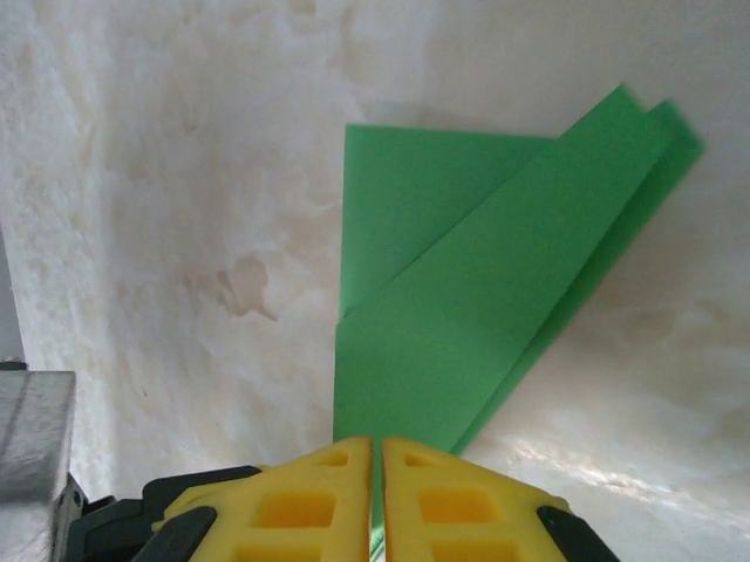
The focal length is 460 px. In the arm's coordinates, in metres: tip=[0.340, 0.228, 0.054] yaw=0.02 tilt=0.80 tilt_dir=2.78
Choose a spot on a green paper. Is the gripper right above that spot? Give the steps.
Green paper: at (443, 330)
Going straight down, the gripper lands at: (482, 398)
Gap right in the image ≈ -0.012 m
Gap up in the image ≈ 0.016 m
Image right, in the arm's axes = (cos(yaw), sin(yaw)) = (cos(0.02), sin(0.02)) = (1.000, 0.020)
Image up, in the arm's axes = (-sin(yaw), cos(yaw)) = (-0.020, 1.000)
Move = gap right × image right + gap up × image up = -0.012 × (1.000, 0.020) + 0.016 × (-0.020, 1.000) = (-0.012, 0.016) m
Target = tip + move = (0.340, 0.228) + (-0.012, 0.016) = (0.328, 0.244) m
Length of the move = √((-0.012)² + 0.016²) = 0.02000 m
Lined up (within 0.02 m)? 0.02000 ≥ 0.02, so no
